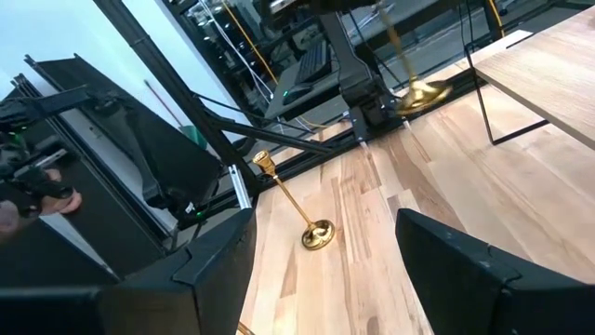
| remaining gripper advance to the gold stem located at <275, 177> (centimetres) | 35.2 |
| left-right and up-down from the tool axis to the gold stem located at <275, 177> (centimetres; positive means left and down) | [+5.6, +13.0] |
